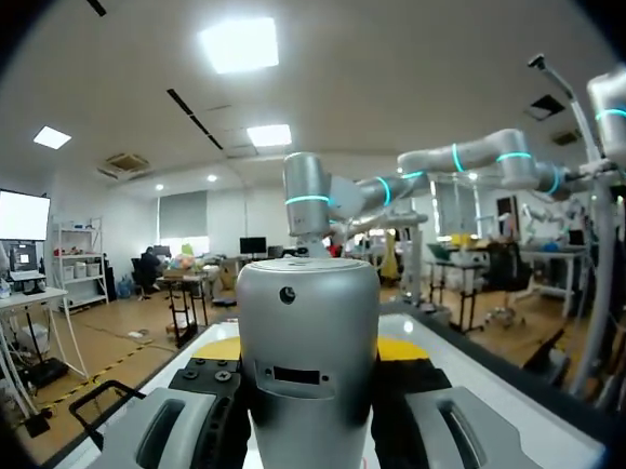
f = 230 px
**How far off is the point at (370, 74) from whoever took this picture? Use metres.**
1.86 m

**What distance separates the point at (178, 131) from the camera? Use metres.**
2.56 m

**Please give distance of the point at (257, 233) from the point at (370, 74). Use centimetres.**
388 cm

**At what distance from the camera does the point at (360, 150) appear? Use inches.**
154 in

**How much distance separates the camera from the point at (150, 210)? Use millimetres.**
4688 mm

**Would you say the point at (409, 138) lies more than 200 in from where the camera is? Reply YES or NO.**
NO

